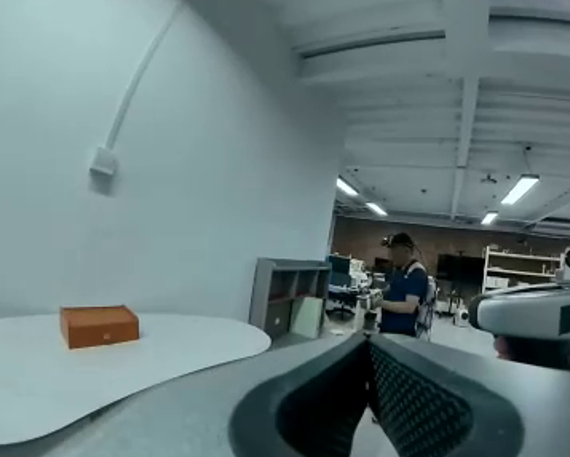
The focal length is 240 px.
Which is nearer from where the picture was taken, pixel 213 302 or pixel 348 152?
pixel 213 302

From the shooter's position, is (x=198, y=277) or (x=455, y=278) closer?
(x=198, y=277)

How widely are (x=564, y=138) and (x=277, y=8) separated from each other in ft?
9.298

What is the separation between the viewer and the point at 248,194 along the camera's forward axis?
154.3 cm

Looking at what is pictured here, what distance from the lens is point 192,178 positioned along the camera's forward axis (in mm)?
1229

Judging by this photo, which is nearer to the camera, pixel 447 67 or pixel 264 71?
pixel 447 67

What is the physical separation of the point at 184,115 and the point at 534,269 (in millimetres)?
6162

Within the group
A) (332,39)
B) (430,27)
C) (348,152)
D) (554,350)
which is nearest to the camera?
(554,350)

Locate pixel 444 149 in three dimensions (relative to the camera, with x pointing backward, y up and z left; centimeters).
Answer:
(-239.3, 98.3, -188.5)

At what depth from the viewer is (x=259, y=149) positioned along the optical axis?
155.8 centimetres

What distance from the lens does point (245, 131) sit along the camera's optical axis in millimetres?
1441

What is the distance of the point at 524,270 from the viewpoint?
339.1 cm

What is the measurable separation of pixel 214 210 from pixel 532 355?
1.391m

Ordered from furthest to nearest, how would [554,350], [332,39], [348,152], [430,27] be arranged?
[348,152]
[332,39]
[430,27]
[554,350]

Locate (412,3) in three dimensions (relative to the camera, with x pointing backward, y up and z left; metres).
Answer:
(-0.910, 1.281, -0.615)

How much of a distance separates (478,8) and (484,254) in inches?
193.26

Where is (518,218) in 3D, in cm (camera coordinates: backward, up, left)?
(-354.4, 18.5, -483.9)

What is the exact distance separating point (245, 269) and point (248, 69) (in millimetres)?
1236

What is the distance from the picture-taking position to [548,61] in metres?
0.612

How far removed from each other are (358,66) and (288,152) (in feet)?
2.630

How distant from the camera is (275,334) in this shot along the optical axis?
73.71 inches

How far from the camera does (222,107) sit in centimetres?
128.2

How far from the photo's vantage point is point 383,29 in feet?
3.861
